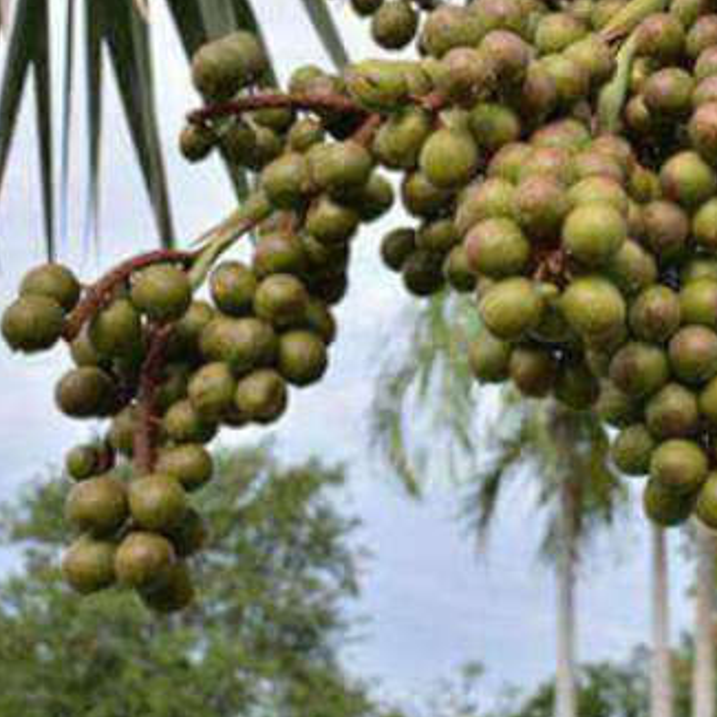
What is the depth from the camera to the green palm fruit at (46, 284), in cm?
135.5
